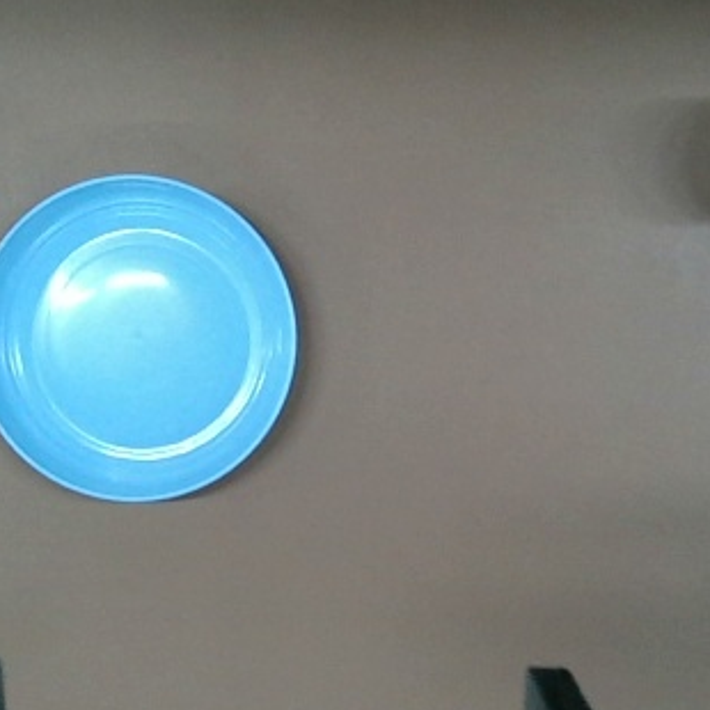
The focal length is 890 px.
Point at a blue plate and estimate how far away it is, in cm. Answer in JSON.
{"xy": [133, 314], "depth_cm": 55.8}
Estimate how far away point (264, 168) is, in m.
0.56
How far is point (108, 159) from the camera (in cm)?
56.0
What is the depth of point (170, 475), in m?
0.55
